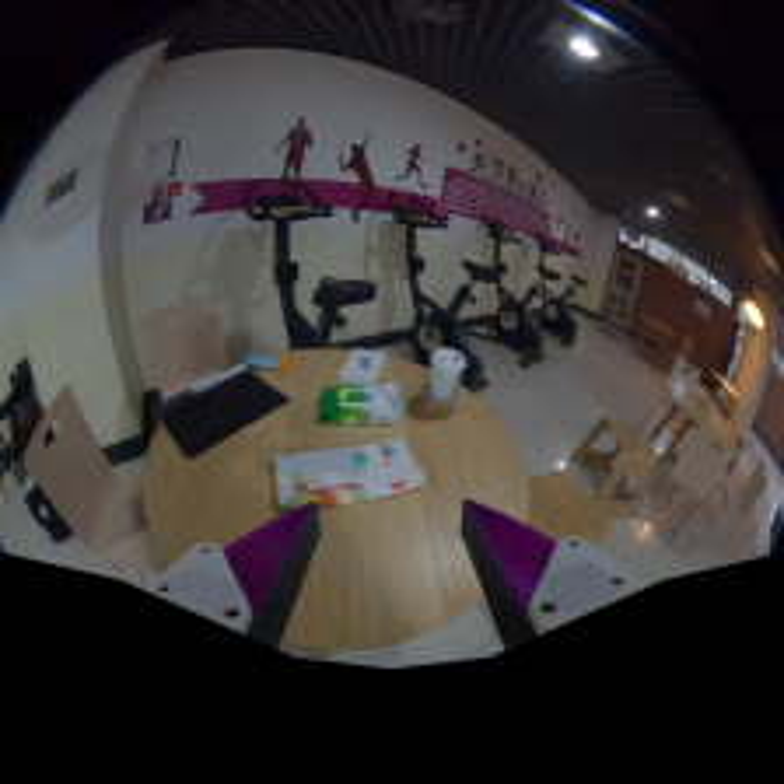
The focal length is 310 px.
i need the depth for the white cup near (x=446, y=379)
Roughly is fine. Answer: Roughly 77 centimetres.
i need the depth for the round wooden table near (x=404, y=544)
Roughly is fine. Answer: Roughly 48 centimetres.
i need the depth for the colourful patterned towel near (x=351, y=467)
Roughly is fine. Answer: Roughly 60 centimetres.
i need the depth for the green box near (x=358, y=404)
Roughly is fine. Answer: Roughly 75 centimetres.
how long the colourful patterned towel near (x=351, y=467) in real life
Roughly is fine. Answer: close to 27 centimetres
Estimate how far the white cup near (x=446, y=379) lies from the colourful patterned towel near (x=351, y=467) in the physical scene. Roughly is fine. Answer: About 33 centimetres, straight-line.
